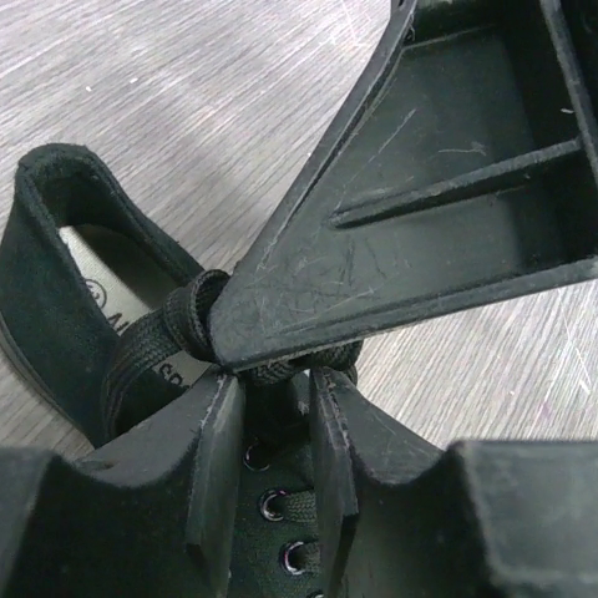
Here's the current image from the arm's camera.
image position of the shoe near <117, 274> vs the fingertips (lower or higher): higher
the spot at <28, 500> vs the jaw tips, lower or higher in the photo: lower
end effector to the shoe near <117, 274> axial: 0.045 m
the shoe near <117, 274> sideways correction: 0.055 m to the left
